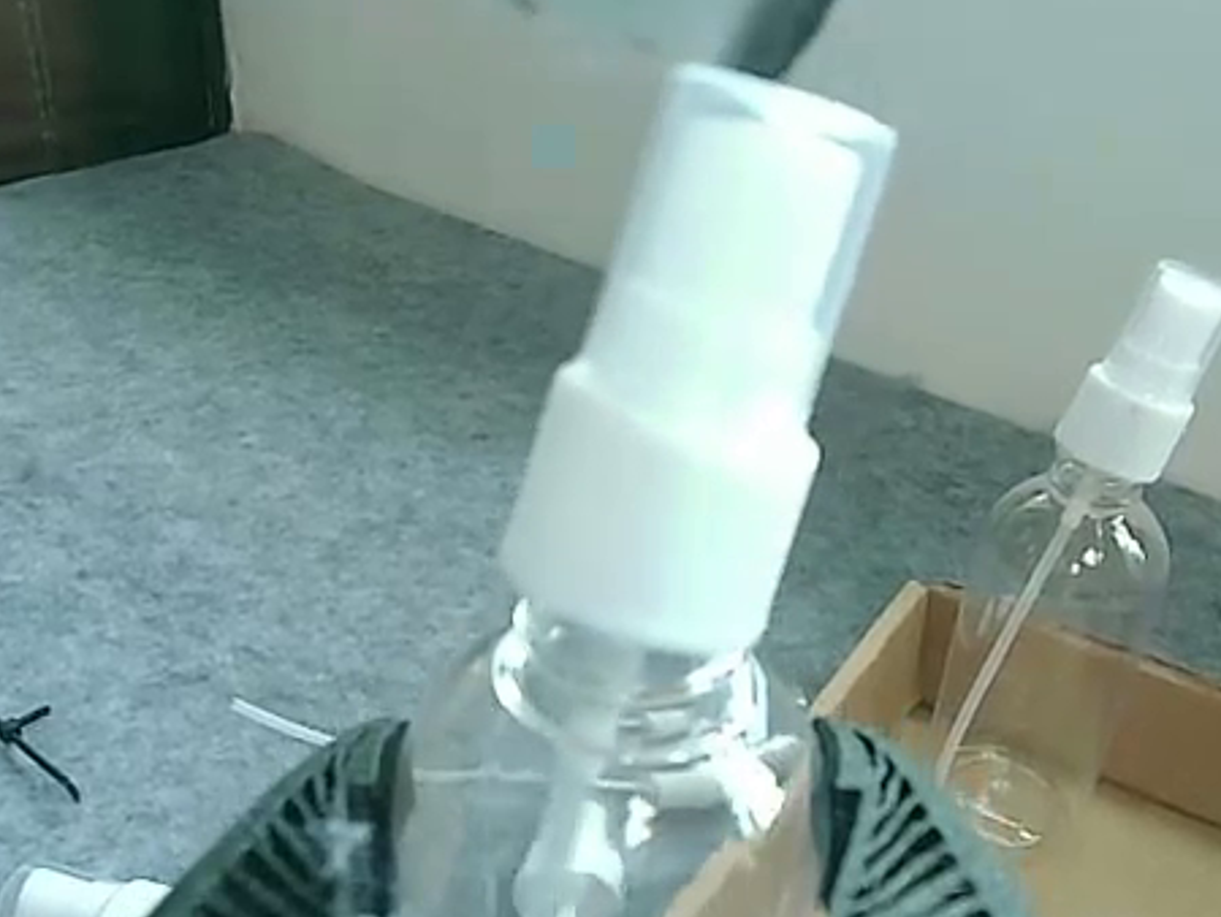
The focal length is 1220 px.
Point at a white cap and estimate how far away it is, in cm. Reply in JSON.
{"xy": [1121, 427], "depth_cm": 24.8}
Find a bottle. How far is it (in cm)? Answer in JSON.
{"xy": [1067, 571], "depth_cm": 26.9}
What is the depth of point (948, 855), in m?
0.10
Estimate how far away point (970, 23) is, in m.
0.45
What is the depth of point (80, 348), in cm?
50.0
